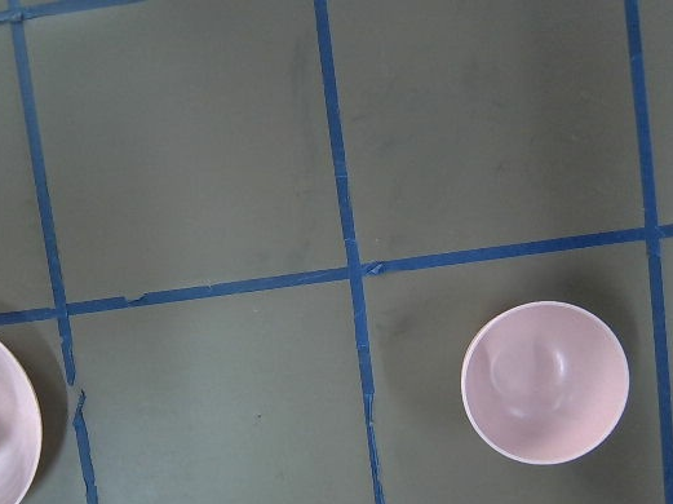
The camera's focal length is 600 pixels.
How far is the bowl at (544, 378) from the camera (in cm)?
43.8
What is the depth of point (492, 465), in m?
0.493
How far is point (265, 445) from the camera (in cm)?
49.7
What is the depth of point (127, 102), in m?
0.474
